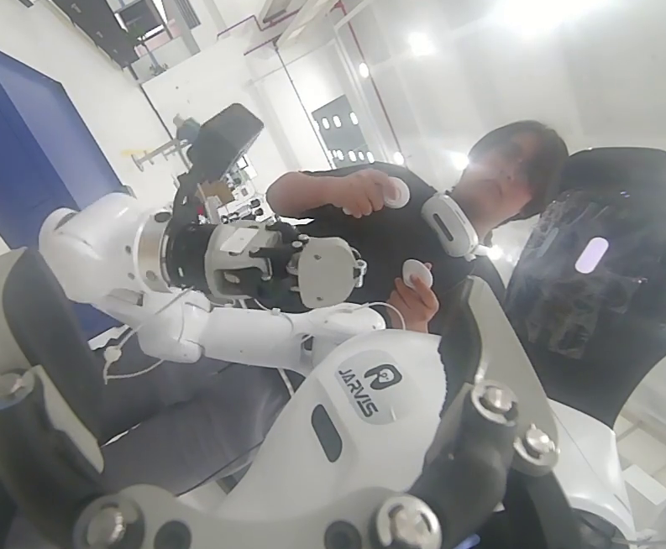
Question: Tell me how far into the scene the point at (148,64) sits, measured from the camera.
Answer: 560.8 cm or so.

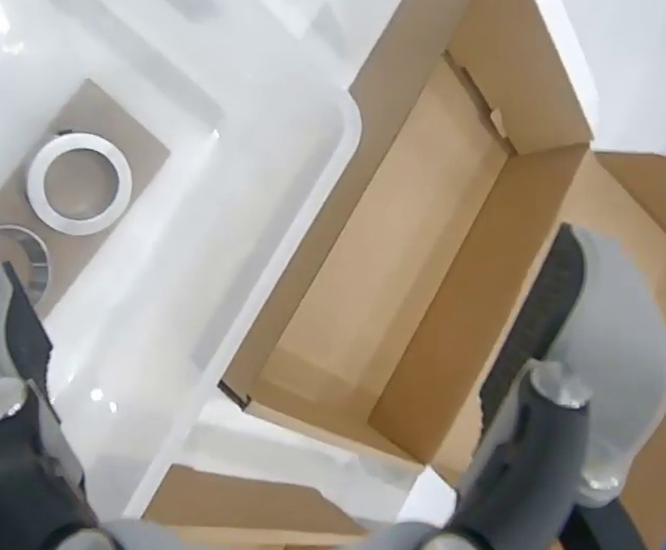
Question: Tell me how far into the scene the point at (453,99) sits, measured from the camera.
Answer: 42.0 cm or so.

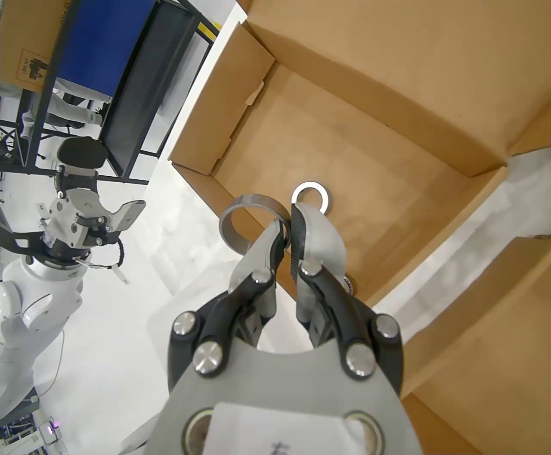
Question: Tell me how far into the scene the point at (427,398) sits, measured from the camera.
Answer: 22.2 cm or so.

